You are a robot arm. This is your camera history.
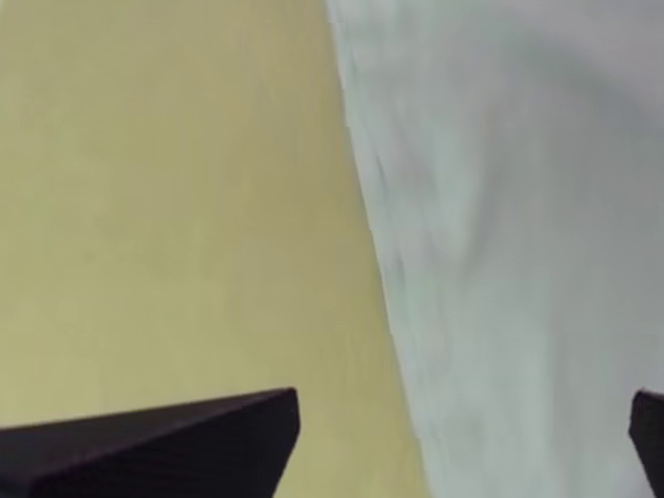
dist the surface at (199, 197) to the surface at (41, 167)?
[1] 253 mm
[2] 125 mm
[2] 125 mm
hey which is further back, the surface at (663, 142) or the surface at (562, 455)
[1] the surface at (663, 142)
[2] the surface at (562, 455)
[1] the surface at (663, 142)
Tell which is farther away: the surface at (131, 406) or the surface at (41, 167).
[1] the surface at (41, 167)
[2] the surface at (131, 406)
[1] the surface at (41, 167)
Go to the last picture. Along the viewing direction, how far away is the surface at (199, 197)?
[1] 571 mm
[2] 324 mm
[2] 324 mm
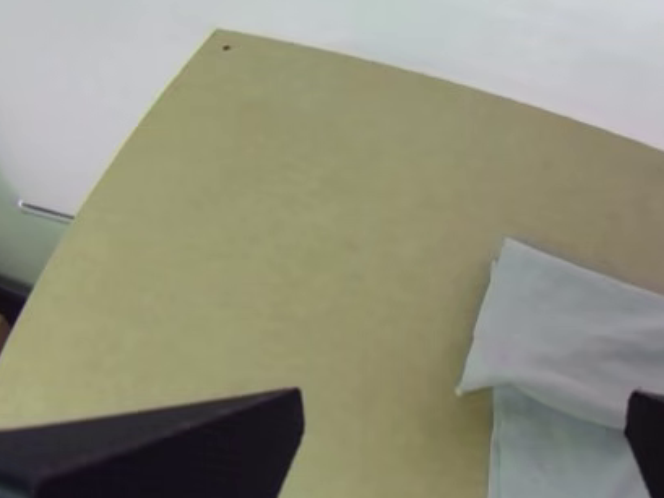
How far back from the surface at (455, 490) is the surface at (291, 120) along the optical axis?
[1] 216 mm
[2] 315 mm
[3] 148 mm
[3] 148 mm
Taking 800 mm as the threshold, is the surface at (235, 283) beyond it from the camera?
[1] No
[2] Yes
[1] No
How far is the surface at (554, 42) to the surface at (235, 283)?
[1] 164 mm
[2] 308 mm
[2] 308 mm
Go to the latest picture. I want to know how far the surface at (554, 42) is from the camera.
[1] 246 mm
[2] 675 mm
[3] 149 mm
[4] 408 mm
[4] 408 mm
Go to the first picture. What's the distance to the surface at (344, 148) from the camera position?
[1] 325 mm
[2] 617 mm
[1] 325 mm
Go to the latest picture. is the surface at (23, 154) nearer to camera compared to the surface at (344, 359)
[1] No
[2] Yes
[1] No
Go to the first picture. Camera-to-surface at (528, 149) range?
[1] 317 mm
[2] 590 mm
[1] 317 mm
